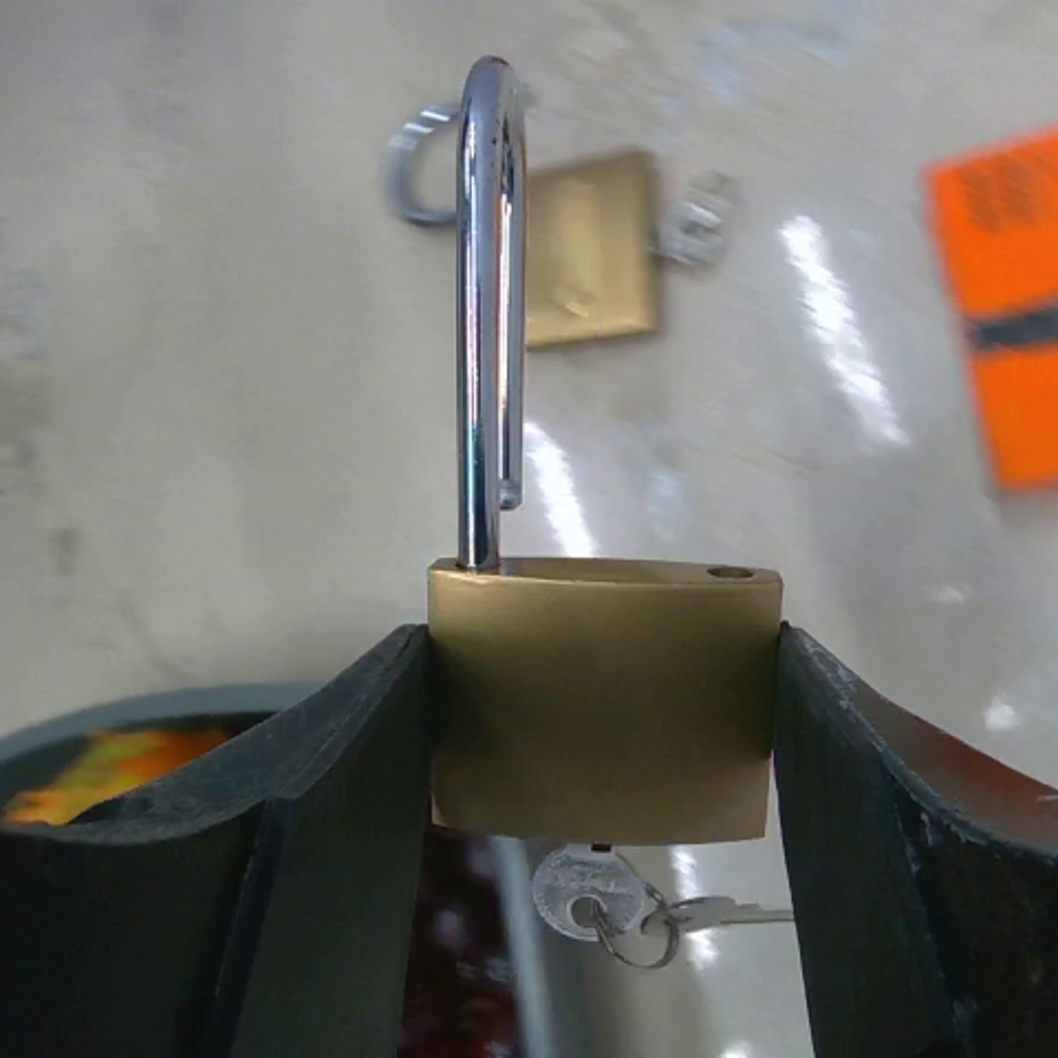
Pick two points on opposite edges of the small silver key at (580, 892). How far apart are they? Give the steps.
True size ≈ 2.1 cm
Endpoints: (534, 892), (646, 892)
Apparent size = 646 - 534 = 112 px
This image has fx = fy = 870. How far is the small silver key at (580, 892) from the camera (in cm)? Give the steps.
Depth = focal length · true size / apparent size = 870 · 2.1 / 112 = 16.3 cm
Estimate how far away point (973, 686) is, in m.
0.26
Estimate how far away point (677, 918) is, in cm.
28.1
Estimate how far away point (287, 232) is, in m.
0.37
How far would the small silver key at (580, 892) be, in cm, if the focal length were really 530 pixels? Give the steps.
Depth = focal length · true size / apparent size = 530 · 2.1 / 112 = 9.9 cm
